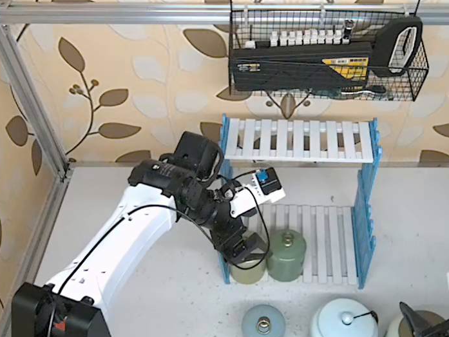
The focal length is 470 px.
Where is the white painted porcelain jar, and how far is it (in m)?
(343, 332), 0.822 m
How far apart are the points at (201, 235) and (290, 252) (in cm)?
37.5
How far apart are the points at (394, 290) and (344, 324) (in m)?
0.227
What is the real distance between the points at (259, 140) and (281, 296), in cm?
41.5
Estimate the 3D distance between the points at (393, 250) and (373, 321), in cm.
26.6
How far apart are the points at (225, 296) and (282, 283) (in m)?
0.123
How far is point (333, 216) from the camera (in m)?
1.105
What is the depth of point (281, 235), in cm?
95.4
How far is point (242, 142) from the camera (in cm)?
120.1
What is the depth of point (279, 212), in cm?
111.0
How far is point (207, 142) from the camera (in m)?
0.702
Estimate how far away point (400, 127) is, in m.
1.177
